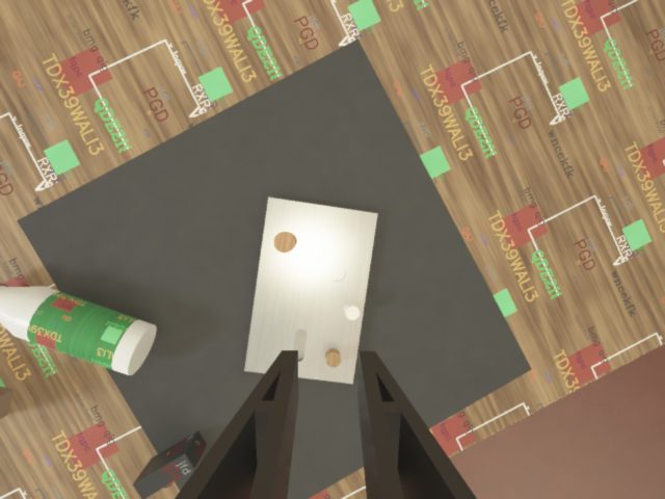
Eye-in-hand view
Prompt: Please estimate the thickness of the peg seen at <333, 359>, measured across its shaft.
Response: 1.5 centimeters

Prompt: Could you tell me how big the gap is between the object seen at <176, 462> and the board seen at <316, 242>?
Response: 8.1 centimeters

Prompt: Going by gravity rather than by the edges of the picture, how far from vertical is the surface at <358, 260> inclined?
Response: 90 degrees

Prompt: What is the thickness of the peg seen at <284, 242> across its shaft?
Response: 1.9 centimeters

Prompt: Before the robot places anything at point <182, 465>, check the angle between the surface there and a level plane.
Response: 0 degrees

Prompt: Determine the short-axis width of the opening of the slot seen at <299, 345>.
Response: 1.2 centimeters

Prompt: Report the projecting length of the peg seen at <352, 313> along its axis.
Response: 1.9 centimeters

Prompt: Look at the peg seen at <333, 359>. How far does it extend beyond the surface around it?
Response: 1.4 centimeters

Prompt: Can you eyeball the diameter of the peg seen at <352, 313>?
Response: 1.4 centimeters

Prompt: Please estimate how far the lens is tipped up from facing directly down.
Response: 4 degrees

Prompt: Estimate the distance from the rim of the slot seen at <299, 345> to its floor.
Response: 0.8 centimeters

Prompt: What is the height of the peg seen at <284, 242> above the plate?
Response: 5.4 centimeters

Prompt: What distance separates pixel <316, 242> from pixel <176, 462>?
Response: 24.5 centimeters

